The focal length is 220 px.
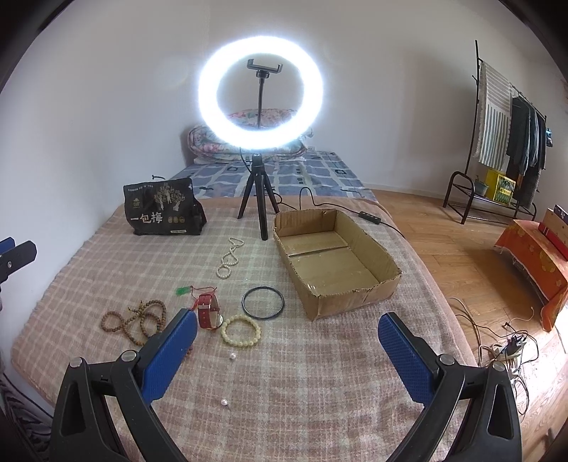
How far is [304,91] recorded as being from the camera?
0.381 m

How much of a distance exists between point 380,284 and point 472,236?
159.2cm

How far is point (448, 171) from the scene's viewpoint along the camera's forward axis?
1619 millimetres

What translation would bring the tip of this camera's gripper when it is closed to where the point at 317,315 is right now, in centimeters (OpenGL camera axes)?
(4.6, -6.3, -17.8)

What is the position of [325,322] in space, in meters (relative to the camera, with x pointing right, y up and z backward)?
(0.063, -0.119, -0.326)

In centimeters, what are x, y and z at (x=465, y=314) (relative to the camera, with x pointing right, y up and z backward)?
(77.9, -29.1, -67.2)

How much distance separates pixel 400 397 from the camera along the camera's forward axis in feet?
0.688

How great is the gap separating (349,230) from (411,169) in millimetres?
1704

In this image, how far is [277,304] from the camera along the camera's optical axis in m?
0.357

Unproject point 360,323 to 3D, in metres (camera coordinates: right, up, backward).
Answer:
(0.120, -0.122, -0.322)

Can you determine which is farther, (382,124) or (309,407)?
(382,124)

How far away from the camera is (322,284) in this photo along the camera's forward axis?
15.21 inches

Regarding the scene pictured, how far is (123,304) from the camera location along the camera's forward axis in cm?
32.6

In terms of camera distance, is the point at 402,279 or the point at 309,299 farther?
the point at 402,279

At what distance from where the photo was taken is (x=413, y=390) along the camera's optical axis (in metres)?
0.061

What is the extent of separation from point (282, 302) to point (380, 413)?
0.236 m

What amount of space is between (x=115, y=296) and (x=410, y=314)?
1.864ft

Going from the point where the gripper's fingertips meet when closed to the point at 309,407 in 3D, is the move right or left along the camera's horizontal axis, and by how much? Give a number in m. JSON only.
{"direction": "right", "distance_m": 0.029}

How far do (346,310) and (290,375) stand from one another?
0.138 meters

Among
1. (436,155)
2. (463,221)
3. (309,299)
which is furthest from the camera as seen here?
(436,155)

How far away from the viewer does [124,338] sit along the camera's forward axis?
0.886 ft

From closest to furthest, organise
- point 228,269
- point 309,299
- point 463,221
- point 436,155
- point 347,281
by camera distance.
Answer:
point 309,299 < point 347,281 < point 228,269 < point 463,221 < point 436,155

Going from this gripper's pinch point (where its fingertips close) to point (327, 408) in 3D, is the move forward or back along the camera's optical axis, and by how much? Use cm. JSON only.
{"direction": "forward", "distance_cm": 8.4}

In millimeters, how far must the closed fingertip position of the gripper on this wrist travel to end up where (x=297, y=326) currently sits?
212

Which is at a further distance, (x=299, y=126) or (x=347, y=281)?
(x=299, y=126)

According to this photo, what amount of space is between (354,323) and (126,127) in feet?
3.312

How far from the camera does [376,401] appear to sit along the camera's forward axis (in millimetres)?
213
